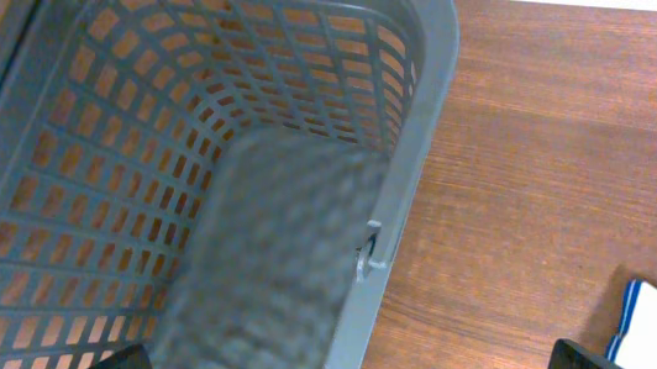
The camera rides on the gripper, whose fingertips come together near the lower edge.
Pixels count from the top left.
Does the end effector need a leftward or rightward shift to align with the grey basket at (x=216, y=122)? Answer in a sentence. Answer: To grasp the grey basket, the jaws have to slide left.
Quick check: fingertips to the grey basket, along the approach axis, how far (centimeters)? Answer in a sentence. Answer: The axial distance from the jaws to the grey basket is 41.3 centimetres.
